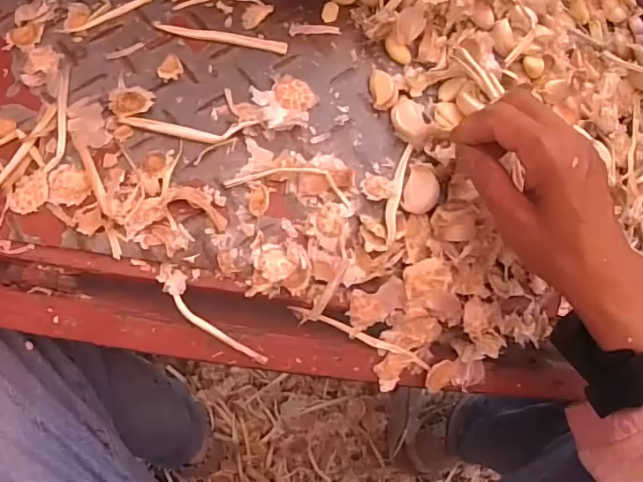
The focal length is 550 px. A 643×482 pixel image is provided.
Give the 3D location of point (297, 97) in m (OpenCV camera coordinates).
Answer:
(-0.013, -0.095, 0.352)

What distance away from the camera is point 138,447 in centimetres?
47.6

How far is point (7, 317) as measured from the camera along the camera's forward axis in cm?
28.0

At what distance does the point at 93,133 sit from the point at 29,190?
54 mm

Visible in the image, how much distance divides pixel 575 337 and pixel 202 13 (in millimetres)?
324

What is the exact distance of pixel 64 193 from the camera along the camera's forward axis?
0.29 meters

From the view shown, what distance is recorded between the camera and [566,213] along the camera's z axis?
0.822 ft

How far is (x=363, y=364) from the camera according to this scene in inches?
13.27

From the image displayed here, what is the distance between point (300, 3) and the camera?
37.4cm

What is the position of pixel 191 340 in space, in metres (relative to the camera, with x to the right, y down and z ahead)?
(-0.076, 0.059, 0.310)

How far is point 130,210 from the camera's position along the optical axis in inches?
11.80

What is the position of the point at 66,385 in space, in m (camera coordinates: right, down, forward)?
(-0.175, 0.103, 0.340)

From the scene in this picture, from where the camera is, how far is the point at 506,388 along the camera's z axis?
0.37 metres

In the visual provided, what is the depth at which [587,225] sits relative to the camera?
25.0 centimetres
